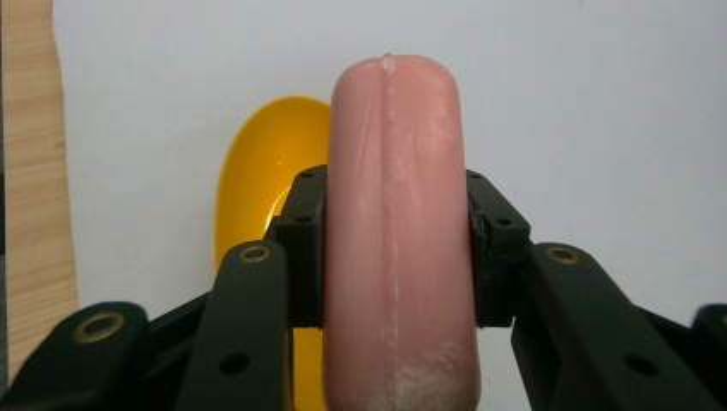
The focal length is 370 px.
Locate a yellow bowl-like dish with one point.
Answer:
[256, 172]

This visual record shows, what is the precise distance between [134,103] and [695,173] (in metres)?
0.34

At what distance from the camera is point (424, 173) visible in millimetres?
84

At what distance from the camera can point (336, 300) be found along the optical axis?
8.0cm

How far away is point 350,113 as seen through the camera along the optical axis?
91 millimetres

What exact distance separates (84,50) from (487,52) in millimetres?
251

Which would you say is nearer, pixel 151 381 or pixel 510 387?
pixel 151 381

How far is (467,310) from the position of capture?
0.08 m

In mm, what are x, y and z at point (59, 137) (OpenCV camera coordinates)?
(-168, -38, 203)

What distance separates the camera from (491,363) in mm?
178

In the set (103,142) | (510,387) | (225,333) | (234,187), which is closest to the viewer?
(225,333)

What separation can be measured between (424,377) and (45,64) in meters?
0.27

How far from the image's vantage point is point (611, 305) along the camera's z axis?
6.2cm

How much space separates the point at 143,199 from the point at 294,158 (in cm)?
8.7

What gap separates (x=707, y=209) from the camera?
0.22 metres

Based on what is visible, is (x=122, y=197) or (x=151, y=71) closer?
(x=122, y=197)

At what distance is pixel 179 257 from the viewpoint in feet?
0.60

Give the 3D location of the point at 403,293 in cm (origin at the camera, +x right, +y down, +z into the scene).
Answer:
(0.8, 1.8, 7.6)
